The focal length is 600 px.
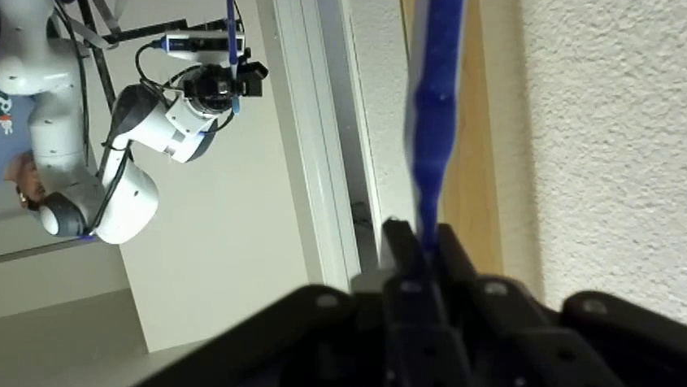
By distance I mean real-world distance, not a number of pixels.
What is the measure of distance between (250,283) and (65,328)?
121.3cm

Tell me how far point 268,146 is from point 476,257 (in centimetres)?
206.7

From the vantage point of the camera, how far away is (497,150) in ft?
1.880

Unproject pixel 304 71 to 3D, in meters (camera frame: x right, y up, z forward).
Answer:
(-0.142, 0.441, 2.144)

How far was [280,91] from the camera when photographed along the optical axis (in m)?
2.306

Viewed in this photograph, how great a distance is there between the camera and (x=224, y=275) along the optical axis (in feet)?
8.959

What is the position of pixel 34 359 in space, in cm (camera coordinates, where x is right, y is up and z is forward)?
(-155.4, -83.6, 293.7)

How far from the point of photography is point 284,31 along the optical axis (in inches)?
82.30

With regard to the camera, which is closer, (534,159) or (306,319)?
(306,319)

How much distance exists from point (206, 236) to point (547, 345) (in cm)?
264.9

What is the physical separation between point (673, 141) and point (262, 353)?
381mm

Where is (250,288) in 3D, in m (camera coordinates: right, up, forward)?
(-0.435, -0.443, 2.770)

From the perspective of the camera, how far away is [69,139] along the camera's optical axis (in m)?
1.441

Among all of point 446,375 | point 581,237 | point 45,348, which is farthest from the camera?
point 45,348

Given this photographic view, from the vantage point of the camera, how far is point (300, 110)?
2184 mm

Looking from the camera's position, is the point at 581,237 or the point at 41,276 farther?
the point at 41,276

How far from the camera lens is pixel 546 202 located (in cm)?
56.7

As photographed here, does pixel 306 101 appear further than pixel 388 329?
Yes

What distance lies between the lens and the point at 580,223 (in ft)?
1.716

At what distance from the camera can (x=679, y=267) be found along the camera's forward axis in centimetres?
42.2

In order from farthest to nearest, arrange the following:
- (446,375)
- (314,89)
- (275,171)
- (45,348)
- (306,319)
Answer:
(45,348)
(275,171)
(314,89)
(306,319)
(446,375)

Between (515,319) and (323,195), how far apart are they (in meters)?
2.183

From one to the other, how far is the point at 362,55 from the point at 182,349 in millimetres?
2158
